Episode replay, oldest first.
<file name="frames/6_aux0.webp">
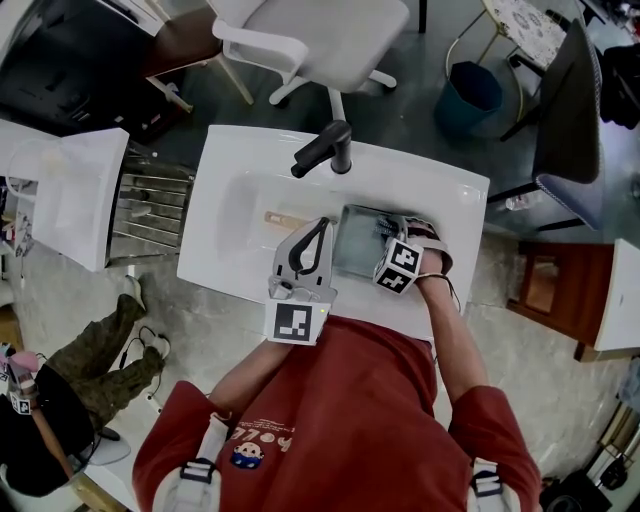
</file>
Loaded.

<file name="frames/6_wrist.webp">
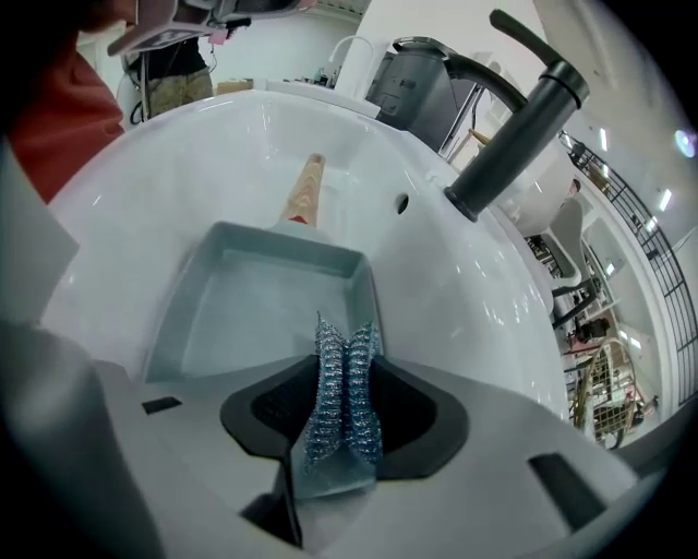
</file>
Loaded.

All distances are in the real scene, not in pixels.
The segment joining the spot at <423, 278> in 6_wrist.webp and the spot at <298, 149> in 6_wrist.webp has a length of 31.9cm.
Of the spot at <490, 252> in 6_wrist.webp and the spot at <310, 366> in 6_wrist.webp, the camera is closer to the spot at <310, 366> in 6_wrist.webp.
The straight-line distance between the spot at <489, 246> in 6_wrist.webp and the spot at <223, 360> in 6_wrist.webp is 25.2cm.
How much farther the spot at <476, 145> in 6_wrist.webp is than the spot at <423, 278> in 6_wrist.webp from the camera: 53.1cm.
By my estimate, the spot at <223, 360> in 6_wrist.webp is 10.7cm from the camera.
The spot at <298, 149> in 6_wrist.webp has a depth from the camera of 25.5cm.
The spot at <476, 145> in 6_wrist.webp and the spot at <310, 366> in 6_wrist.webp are 123.9cm apart.
